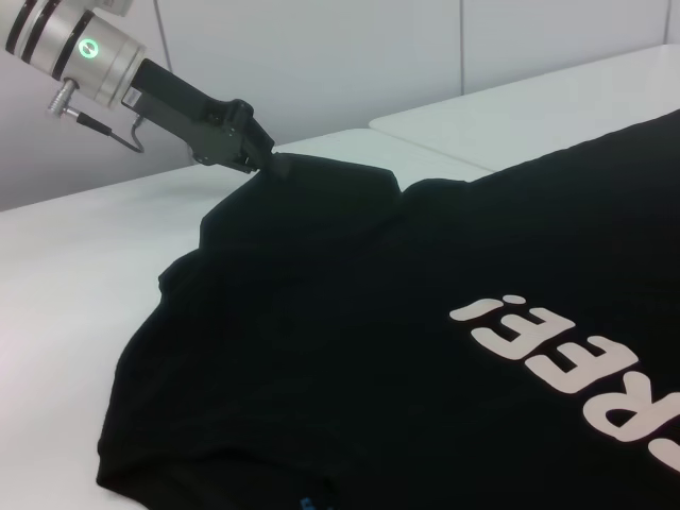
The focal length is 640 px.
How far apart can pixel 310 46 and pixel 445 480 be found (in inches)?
25.37

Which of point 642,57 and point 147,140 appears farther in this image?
point 642,57

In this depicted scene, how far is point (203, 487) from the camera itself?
0.926 ft

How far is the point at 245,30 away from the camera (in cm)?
76.3

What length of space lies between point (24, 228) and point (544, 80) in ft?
2.318

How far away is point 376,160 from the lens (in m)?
0.682

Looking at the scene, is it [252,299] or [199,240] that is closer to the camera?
[252,299]

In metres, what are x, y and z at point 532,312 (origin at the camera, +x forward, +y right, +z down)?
(0.382, 0.110, 0.034)

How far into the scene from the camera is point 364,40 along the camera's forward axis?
32.74 inches

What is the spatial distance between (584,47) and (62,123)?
0.750m

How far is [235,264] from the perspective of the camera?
453 mm

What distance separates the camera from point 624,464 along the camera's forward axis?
27.1 cm

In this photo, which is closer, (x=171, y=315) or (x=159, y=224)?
(x=171, y=315)

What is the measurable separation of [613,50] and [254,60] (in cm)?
58.6

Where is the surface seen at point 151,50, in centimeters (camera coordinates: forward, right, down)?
(72.7, -21.9, -23.0)

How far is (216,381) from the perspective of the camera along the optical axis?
0.349 m

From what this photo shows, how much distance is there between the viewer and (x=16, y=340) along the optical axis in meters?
0.424
